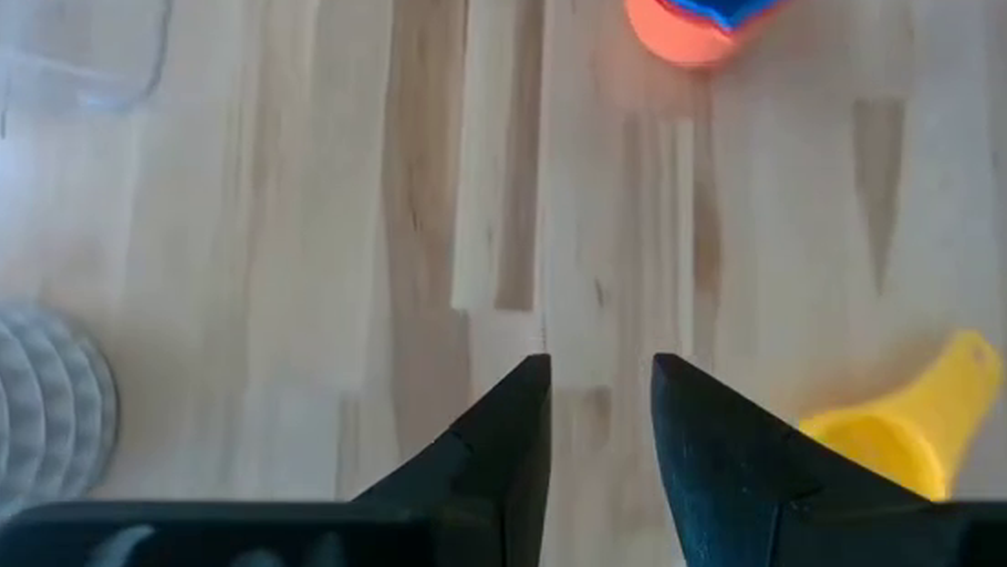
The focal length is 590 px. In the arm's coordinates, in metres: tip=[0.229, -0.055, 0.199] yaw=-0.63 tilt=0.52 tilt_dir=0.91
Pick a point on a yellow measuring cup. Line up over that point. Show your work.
Yellow measuring cup: at (905, 432)
Spot straight below the gripper: (567, 382)
Error right in the picture ~ 0.164 m
Error up in the picture ~ -0.024 m
Picture right, in the arm's axes = (cos(yaw), sin(yaw)) = (cos(-0.63), sin(-0.63)) = (0.808, -0.589)
Picture up, in the arm's axes = (-sin(yaw), cos(yaw)) = (0.589, 0.808)
Move = error right * picture right + error up * picture up = 0.164 * (0.808, -0.589) + (-0.024) * (0.589, 0.808) = (0.118, -0.116) m
Target = tip + move = (0.229, -0.055) + (0.118, -0.116) = (0.347, -0.171) m
Distance to move = sqrt(0.118**2 + (-0.116)**2) = 0.165 m
Lined up before the move (within 0.02 m)? 0.165 >= 0.02, so no
